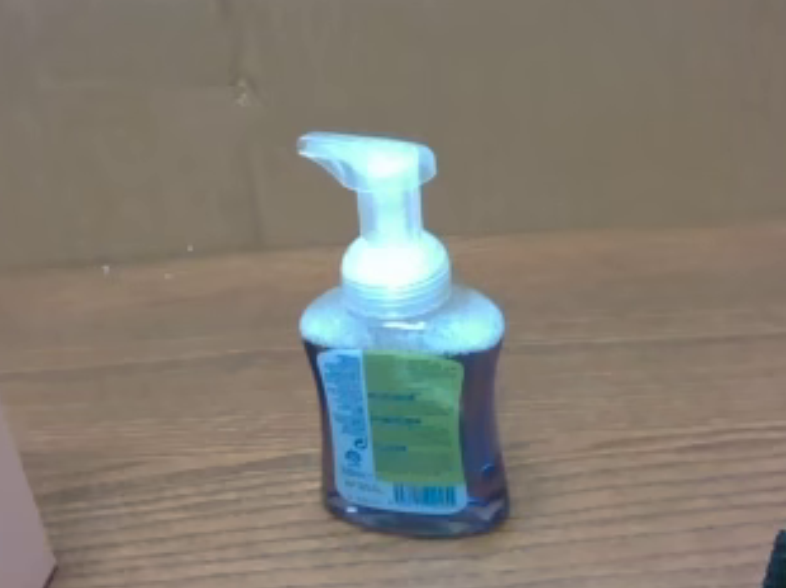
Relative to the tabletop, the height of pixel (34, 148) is 0.098 m.
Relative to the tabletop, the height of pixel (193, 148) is 0.088 m.
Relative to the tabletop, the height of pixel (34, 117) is 0.122 m.
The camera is 0.258 m above the tabletop.
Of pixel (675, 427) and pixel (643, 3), pixel (675, 427) is lower.
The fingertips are 0.185 m off the tabletop.
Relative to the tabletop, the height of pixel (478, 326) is 0.097 m.
